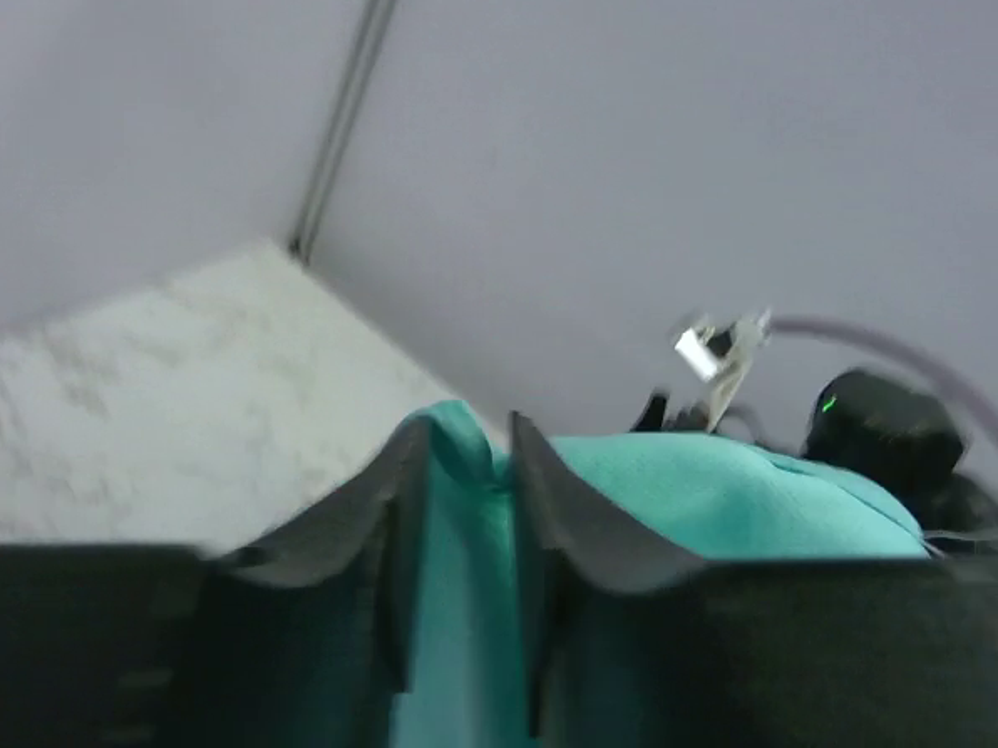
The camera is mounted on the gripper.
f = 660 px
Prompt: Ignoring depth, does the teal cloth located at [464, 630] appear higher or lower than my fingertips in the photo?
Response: lower

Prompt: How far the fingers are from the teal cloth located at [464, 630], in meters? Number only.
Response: 0.043

